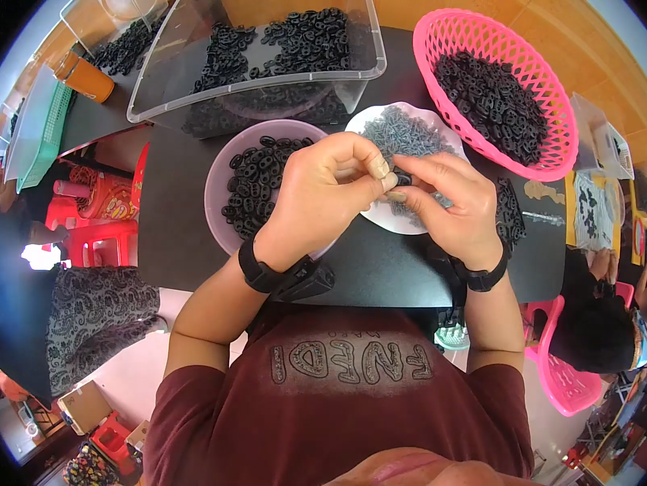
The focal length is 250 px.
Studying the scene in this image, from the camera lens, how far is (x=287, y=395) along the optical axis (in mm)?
191

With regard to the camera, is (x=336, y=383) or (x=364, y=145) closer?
(x=364, y=145)

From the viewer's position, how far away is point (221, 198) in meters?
0.306

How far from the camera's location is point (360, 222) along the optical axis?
0.319m

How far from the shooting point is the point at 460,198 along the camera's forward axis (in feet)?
0.581

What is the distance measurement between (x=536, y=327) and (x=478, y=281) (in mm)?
790

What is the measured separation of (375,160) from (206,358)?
11.28 inches

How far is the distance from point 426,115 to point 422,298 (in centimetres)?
26.0

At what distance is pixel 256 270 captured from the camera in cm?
21.6

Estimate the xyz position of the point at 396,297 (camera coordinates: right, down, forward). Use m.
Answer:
(0.099, 0.074, 0.322)

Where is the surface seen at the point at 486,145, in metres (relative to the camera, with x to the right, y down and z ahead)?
(0.179, -0.110, 0.216)

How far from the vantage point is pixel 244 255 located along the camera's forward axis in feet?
0.721

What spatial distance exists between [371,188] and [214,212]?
208 mm

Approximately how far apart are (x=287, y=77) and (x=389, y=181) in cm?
13.3

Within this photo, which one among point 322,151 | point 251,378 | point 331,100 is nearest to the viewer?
point 322,151

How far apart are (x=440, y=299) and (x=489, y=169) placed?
213 mm

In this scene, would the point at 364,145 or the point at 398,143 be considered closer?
the point at 364,145

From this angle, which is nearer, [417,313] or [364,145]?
[364,145]

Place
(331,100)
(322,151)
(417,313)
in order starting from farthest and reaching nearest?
(417,313)
(331,100)
(322,151)

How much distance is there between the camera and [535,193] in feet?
0.986

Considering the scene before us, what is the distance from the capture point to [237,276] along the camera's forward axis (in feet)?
0.745

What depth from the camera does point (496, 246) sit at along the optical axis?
7.85 inches

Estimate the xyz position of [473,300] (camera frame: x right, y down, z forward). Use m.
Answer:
(0.195, 0.075, 0.275)
